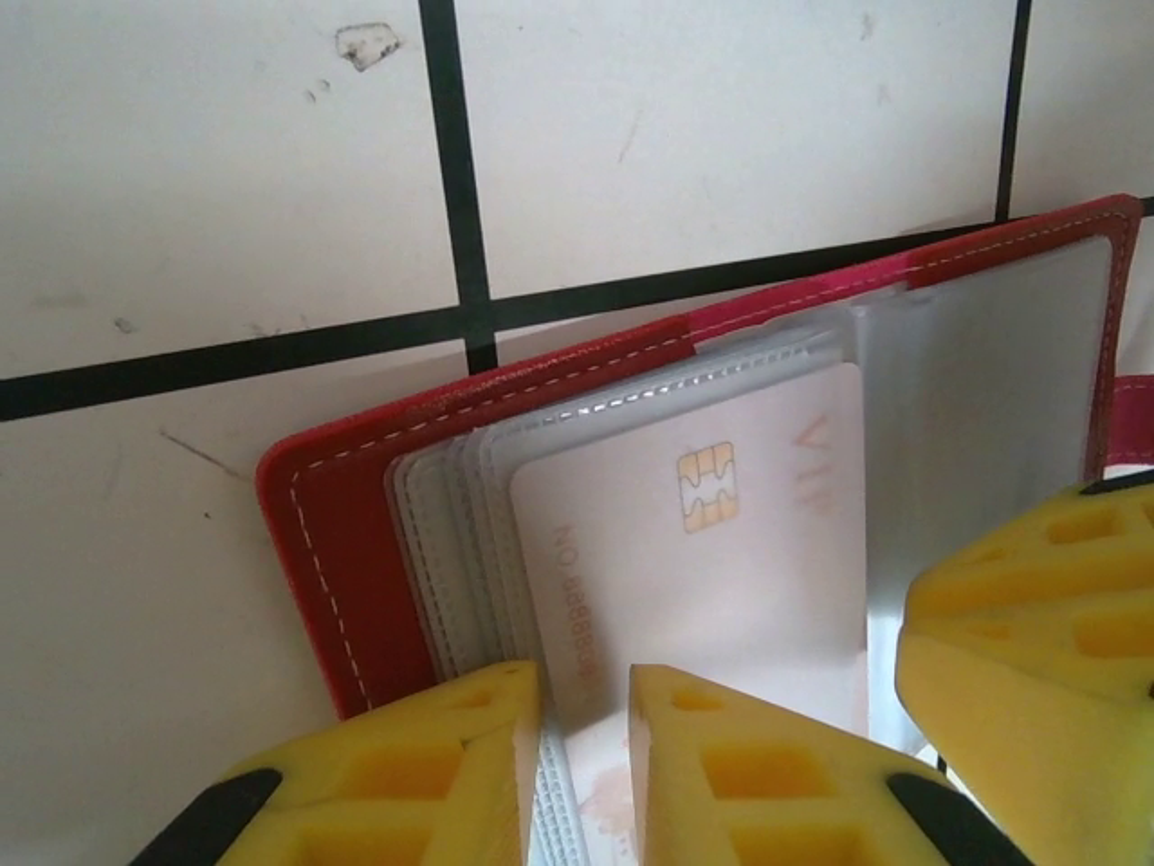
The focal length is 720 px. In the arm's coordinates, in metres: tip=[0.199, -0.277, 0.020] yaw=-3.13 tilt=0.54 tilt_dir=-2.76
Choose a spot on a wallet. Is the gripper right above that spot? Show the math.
Wallet: pixel (970, 343)
Spot straight below the gripper: (583, 695)
Gap right in the picture ≈ 0.074 m
Gap up in the picture ≈ 0.041 m
Picture right, in the arm's axes = (cos(yaw), sin(yaw)) = (cos(-3.13), sin(-3.13)) = (-1.000, -0.012)
Picture up, in the arm's axes = (-sin(yaw), cos(yaw)) = (0.012, -1.000)
Move = gap right × picture right + gap up × picture up = 0.074 × (-1.000, -0.012) + 0.041 × (0.012, -1.000) = (-0.074, -0.042) m
Target = tip + move = (0.199, -0.277) + (-0.074, -0.042) = (0.125, -0.319) m
Length of the move = √((-0.074)² + (-0.042)²) = 0.085 m
Lined up (within 0.02 m)? 0.085 ≥ 0.02, so no
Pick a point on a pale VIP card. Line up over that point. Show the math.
Pale VIP card: pixel (695, 540)
Spot straight below the gripper: (583, 695)
Gap right in the picture ≈ 0.016 m
Gap up in the picture ≈ 0.020 m
Picture right, in the arm's axes = (cos(yaw), sin(yaw)) = (cos(-3.13), sin(-3.13)) = (-1.000, -0.012)
Picture up, in the arm's axes = (-sin(yaw), cos(yaw)) = (0.012, -1.000)
Move = gap right × picture right + gap up × picture up = 0.016 × (-1.000, -0.012) + 0.020 × (0.012, -1.000) = (-0.016, -0.020) m
Target = tip + move = (0.199, -0.277) + (-0.016, -0.020) = (0.183, -0.297) m
Length of the move = √((-0.016)² + (-0.020)²) = 0.026 m
Already lined up (within 0.02 m)? 0.026 ≥ 0.02, so no
